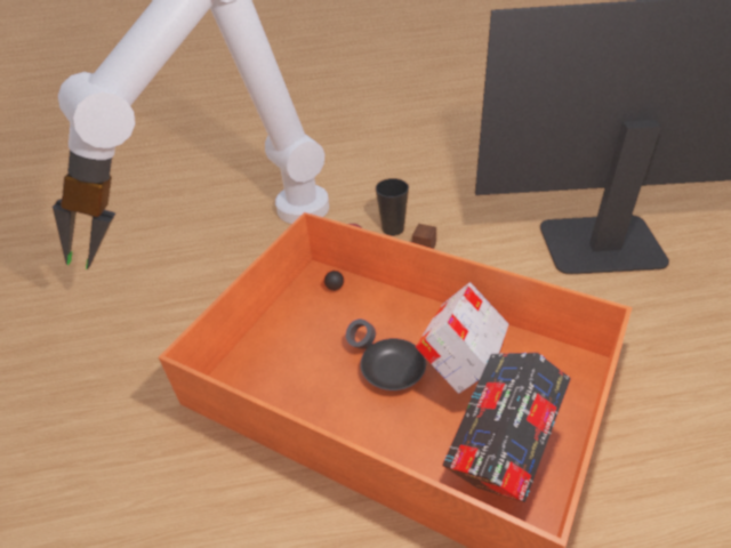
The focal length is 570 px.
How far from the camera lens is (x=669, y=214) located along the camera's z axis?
122.6cm

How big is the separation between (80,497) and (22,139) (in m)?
1.229

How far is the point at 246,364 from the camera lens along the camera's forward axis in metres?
0.980

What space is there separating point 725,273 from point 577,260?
0.273 m

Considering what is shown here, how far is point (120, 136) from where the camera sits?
91.8 centimetres

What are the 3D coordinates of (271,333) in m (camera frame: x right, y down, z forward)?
(-0.170, 0.108, 1.029)

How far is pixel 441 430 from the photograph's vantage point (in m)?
0.864

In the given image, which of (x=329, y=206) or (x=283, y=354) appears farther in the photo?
(x=329, y=206)

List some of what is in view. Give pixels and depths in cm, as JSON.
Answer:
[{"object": "box", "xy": [507, 424], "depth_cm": 69.6}, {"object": "monitor", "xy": [605, 115], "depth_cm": 96.5}, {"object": "bowl", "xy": [393, 364], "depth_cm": 95.7}]

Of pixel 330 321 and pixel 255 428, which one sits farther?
pixel 330 321

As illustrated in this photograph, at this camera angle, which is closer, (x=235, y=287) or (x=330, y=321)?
(x=235, y=287)

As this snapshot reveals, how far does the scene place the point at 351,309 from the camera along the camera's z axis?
1063 mm

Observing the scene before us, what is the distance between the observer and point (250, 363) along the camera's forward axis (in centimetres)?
98.1

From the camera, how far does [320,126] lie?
160.3 centimetres

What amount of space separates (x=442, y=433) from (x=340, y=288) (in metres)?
0.357

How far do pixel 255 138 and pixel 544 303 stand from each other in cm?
96.5

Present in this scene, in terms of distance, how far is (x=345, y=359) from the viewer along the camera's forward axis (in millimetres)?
977

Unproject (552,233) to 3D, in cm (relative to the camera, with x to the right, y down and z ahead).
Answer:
(38.8, -8.4, 118.4)
